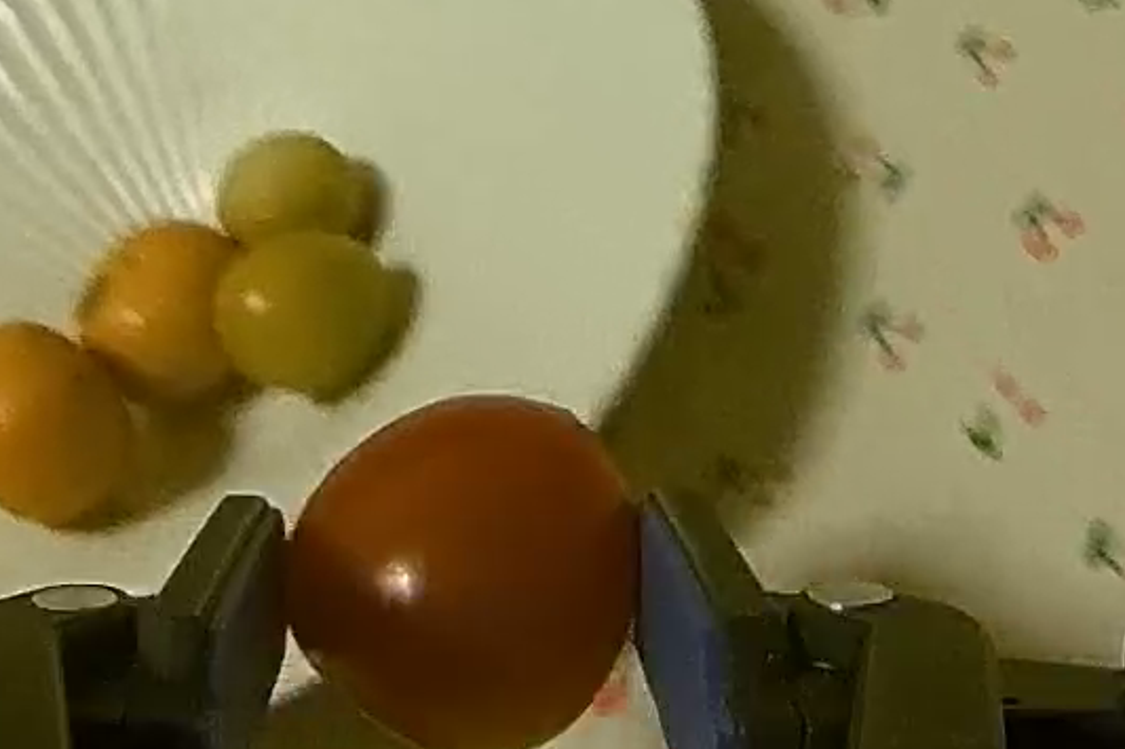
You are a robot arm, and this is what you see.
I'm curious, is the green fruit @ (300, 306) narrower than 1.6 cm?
no
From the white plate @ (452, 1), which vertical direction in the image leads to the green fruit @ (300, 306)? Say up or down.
down
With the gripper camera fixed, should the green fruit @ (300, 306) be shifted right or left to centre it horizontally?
right
